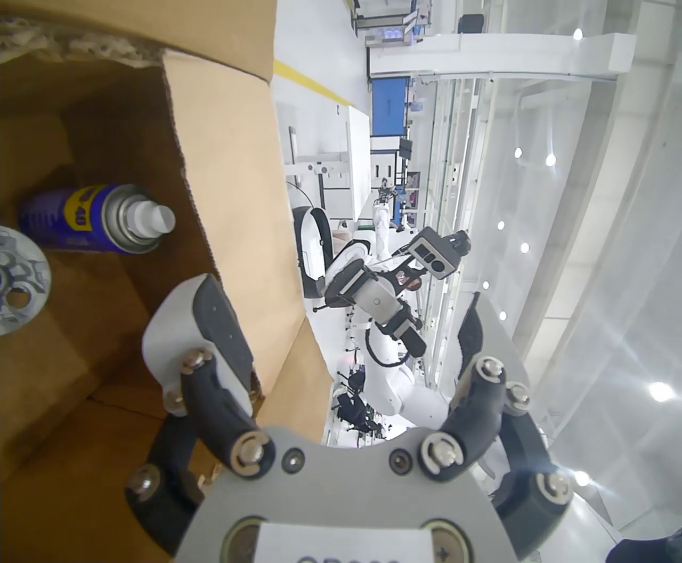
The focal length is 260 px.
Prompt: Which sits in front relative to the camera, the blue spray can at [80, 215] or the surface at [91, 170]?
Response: the blue spray can at [80, 215]

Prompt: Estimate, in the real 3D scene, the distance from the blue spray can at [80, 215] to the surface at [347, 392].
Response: 175.5 in

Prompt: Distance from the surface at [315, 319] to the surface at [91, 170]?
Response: 122.8 in

